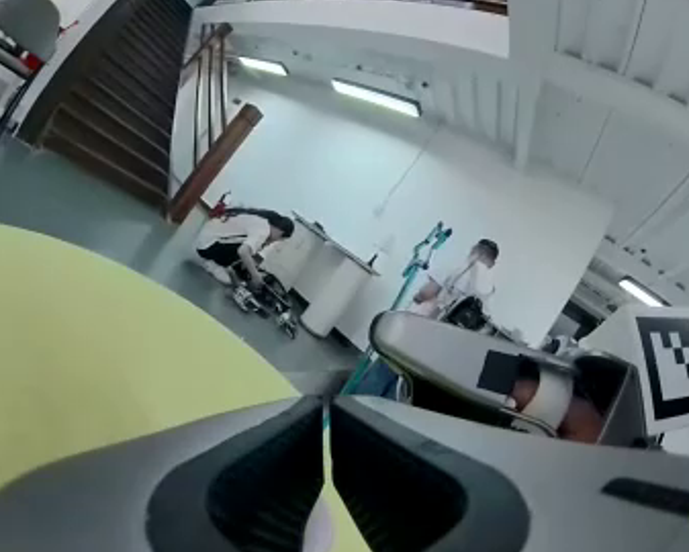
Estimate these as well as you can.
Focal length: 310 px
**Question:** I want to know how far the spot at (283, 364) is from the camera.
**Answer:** 1.614 m

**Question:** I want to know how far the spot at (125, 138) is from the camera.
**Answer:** 2.070 m

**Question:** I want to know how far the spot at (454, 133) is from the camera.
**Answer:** 2.884 m

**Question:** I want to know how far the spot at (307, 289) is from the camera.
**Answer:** 2.963 m

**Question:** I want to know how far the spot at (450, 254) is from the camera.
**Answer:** 2.658 m

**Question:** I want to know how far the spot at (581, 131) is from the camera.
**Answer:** 1.873 m

